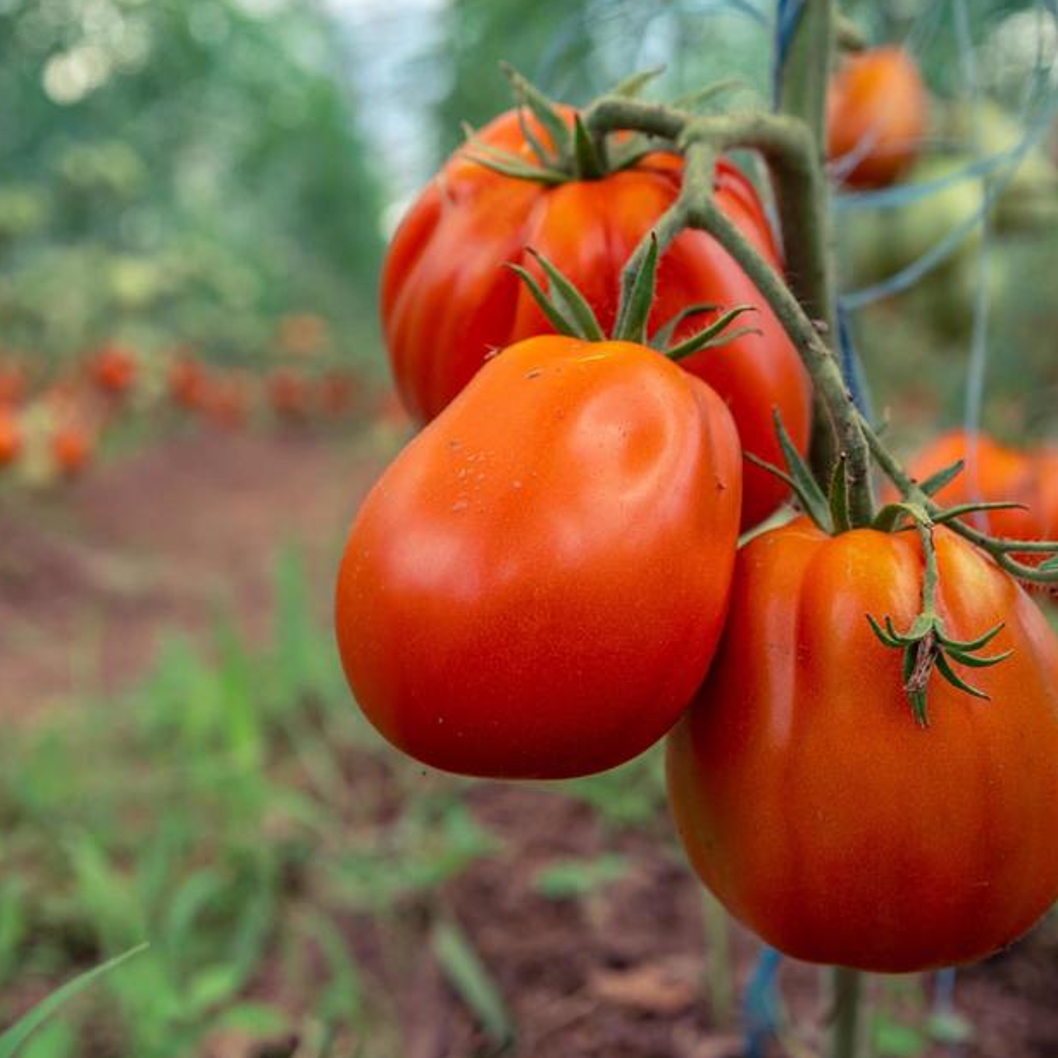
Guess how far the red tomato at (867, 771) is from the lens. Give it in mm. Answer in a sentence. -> The distance between the lens and the red tomato at (867, 771) is 289 mm.
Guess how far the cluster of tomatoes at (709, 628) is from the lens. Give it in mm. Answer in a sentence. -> The distance between the lens and the cluster of tomatoes at (709, 628) is 299 mm.
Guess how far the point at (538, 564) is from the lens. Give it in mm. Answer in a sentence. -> The distance between the lens and the point at (538, 564) is 280 mm.
